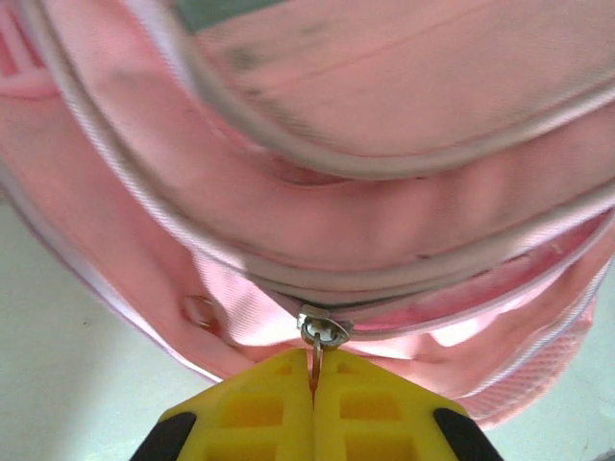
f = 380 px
Question: what depth is point <397, 410> at
Answer: 6.7 cm

Question: depth from camera for point <334, 378>
Answer: 7.5 cm

Question: At what distance from the camera does point <311, 406> appear?
Answer: 6.6 cm

Question: Which is the closer of the two, point <597, 352> or point <261, 387>?
Answer: Point <261, 387>

Question: camera to point <90, 335> distance pls
Answer: 17.8 cm

